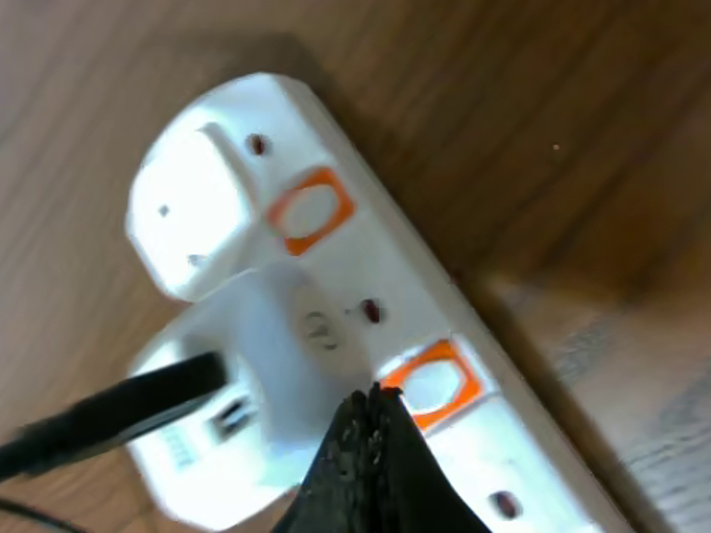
(1) How much distance separates the camera from the spot at pixel <206, 409>? Use inches. Roughly is fine.
Solution: Roughly 4 inches.
(2) What distance separates the spot at pixel <599, 52> from the camera? Use inches. Roughly is fine.
Solution: Depth: 4 inches.
(3) depth of the orange switches at <308, 208>
Use inches. Roughly is fine.
Solution: That's 5 inches.
